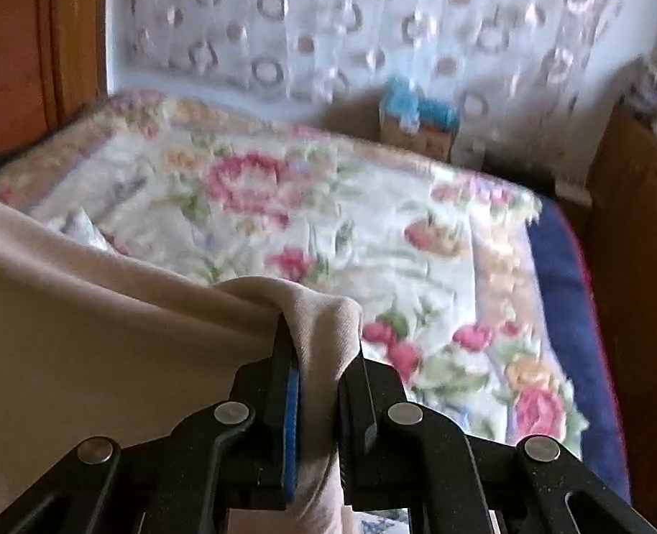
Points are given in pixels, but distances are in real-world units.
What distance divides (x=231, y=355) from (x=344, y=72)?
1813 millimetres

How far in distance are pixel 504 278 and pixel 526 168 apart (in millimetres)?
1039

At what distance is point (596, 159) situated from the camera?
168.9cm

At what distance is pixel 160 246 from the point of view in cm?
79.6

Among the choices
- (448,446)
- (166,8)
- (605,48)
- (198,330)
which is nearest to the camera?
(448,446)

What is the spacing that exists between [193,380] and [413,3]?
1776 mm

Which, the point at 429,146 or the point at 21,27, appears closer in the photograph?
the point at 21,27

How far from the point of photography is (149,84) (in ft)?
6.28

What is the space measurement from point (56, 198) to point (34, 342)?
0.82m

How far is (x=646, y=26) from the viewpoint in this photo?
131.3 cm

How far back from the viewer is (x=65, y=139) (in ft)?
3.15

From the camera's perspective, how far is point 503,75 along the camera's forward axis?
63.11 inches

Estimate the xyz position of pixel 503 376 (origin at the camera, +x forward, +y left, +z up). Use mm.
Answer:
(698, -293, -188)

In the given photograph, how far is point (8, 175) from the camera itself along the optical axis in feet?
2.56

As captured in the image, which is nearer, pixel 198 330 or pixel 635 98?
pixel 198 330

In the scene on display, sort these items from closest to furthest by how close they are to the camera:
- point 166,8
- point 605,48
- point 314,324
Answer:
point 314,324, point 605,48, point 166,8

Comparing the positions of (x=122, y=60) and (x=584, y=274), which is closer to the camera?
(x=584, y=274)

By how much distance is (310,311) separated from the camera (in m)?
0.12

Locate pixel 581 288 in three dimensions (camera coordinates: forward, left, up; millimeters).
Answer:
(926, -588, -63)

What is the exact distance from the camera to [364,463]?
3.08 inches

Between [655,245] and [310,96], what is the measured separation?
1500 millimetres

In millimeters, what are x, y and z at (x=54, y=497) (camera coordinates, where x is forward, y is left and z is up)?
(58, 46, -41)

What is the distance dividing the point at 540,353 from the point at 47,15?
1413mm
